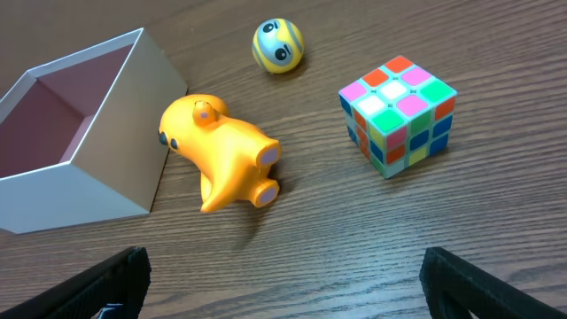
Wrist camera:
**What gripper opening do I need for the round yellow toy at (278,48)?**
About 5.5cm

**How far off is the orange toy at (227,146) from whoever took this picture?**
About 21.5cm

